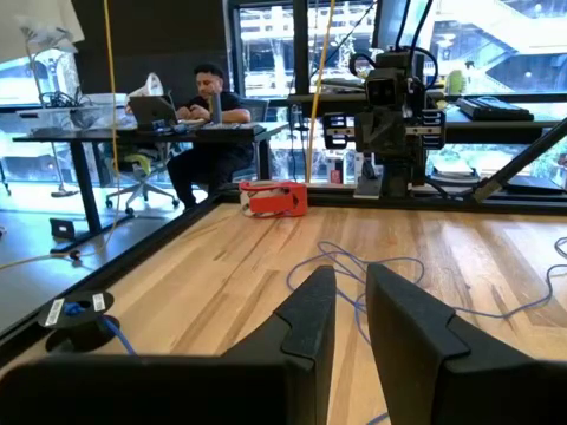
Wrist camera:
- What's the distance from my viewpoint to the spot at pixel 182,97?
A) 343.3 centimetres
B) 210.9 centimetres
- A
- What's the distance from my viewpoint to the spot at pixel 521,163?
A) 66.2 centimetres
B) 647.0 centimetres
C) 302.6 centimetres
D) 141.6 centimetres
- A
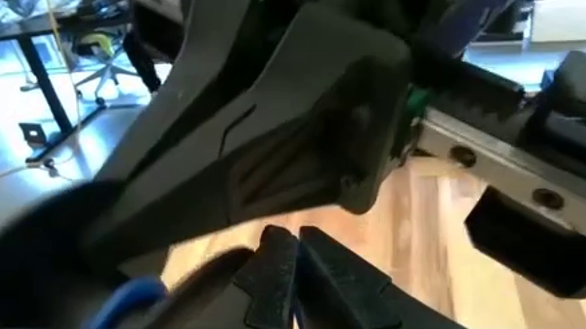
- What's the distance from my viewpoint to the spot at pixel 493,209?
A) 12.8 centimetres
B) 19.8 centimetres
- A
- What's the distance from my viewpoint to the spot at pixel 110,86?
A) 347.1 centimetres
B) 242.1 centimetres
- A
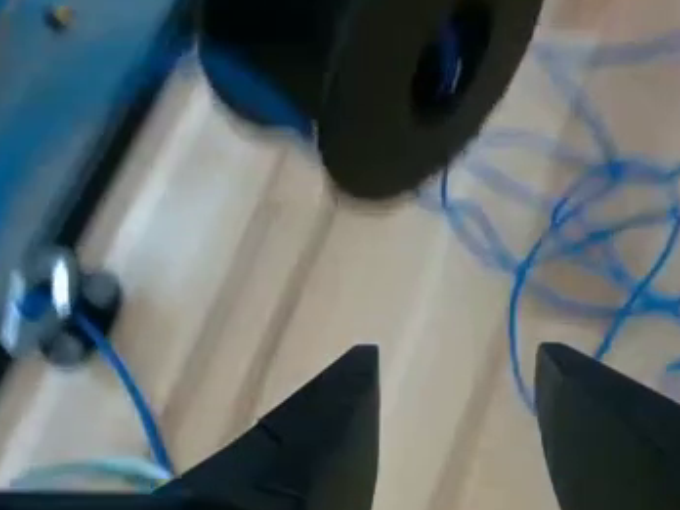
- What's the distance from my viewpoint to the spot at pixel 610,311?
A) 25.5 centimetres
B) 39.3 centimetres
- A
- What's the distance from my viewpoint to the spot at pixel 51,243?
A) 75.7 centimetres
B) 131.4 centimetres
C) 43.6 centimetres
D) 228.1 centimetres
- C
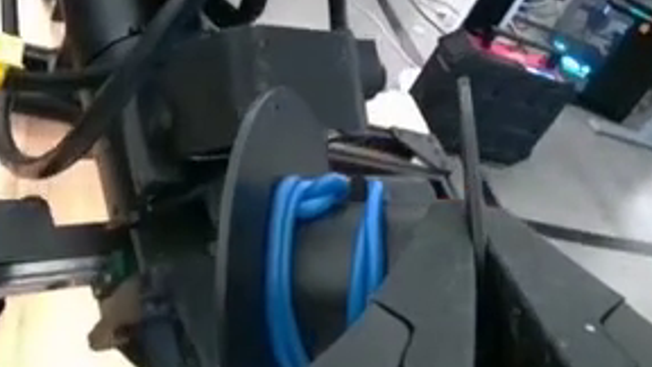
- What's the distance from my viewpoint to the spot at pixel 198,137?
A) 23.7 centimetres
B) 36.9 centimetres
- A
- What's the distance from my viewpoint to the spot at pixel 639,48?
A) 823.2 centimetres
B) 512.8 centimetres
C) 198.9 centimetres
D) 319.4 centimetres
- D
